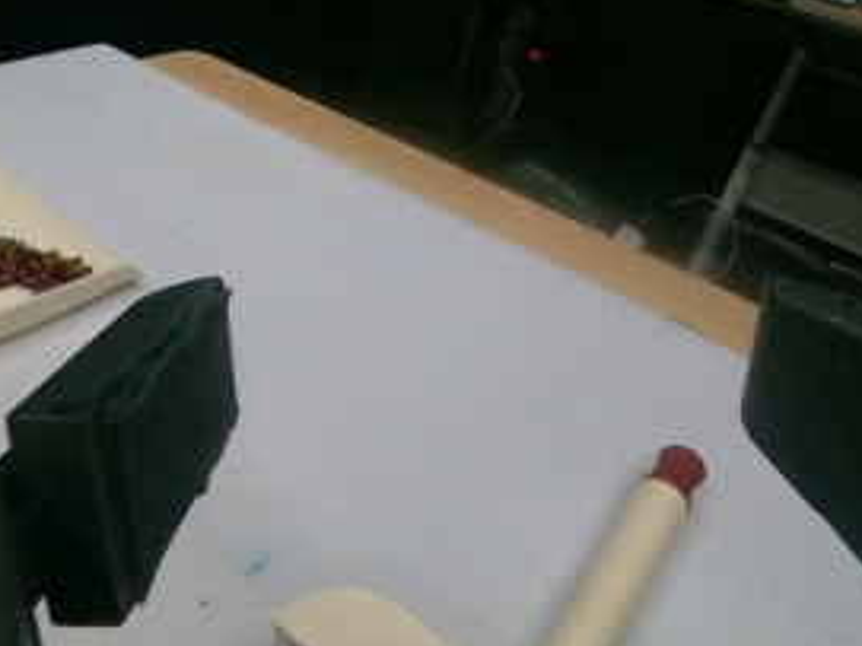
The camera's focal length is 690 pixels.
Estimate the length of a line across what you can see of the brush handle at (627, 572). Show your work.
True span ≈ 2.1 cm
Edge pixels: (595, 554), (648, 583)
Span in pixels = √((648 - 595)² + (583 - 554)²) = 60 px
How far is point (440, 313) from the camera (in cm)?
38.8
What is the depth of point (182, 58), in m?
0.670
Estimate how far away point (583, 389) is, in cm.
35.6
